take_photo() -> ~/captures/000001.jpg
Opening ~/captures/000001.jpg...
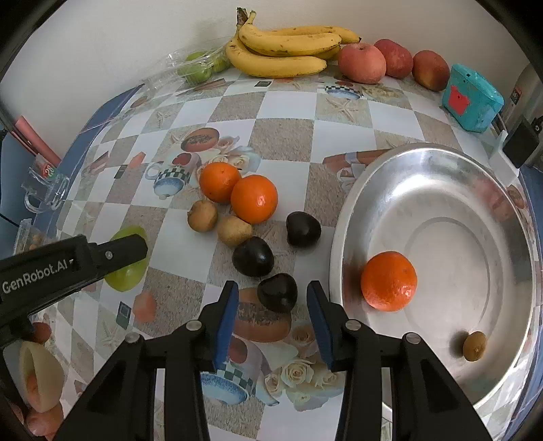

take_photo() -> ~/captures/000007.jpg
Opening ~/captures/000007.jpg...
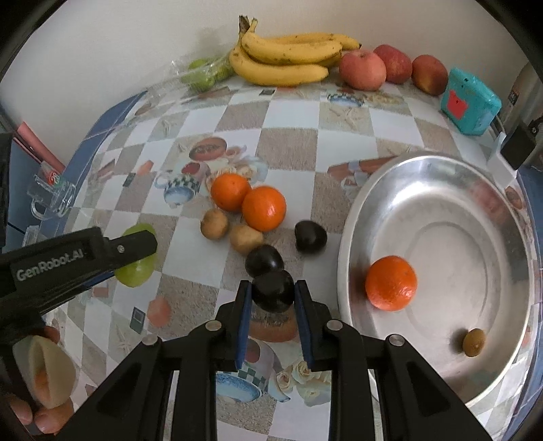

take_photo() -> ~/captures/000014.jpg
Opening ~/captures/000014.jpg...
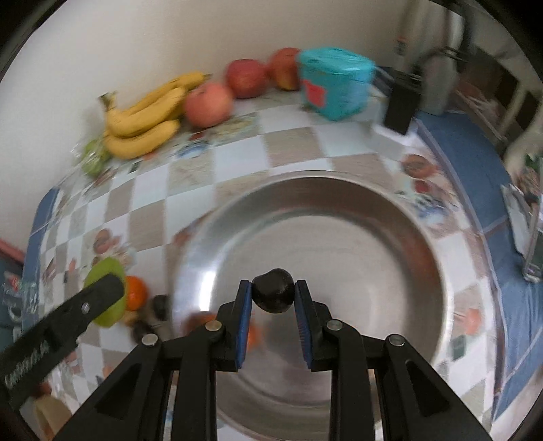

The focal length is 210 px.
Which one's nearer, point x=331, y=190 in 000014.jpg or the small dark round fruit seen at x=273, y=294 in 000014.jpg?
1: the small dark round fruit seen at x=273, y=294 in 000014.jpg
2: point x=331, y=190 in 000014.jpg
1
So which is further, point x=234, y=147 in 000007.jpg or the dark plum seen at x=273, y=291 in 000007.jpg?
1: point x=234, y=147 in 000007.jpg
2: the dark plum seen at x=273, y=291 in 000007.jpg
1
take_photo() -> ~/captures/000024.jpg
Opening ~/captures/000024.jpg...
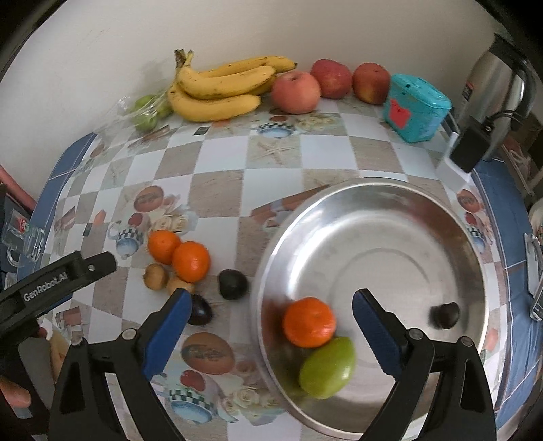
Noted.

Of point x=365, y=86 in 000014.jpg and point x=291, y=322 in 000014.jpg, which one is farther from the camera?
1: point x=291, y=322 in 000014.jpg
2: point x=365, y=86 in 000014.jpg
2
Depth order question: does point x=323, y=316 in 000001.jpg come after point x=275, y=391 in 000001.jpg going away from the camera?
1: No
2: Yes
1
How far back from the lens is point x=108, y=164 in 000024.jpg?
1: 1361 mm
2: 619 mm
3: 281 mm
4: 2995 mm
3
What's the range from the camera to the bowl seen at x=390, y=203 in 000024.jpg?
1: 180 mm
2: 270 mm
1
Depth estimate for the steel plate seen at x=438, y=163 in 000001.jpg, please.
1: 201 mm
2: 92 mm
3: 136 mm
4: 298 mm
3
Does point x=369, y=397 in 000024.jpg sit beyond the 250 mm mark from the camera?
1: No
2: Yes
1
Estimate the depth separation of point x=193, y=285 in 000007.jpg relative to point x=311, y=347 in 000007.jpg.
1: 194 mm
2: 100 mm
2
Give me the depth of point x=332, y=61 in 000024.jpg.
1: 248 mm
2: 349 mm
1
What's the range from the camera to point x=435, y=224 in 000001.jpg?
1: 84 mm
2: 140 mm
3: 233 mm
2
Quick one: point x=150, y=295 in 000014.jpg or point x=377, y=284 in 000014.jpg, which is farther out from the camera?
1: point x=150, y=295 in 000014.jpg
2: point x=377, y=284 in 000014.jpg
1
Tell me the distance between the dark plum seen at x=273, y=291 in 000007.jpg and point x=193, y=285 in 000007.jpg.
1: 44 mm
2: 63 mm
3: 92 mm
3
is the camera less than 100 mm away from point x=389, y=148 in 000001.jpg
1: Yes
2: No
2
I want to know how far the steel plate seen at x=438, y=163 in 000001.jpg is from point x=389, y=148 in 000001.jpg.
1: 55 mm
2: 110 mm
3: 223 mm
1
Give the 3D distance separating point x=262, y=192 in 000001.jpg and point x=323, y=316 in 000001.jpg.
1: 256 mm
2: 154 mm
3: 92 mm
3
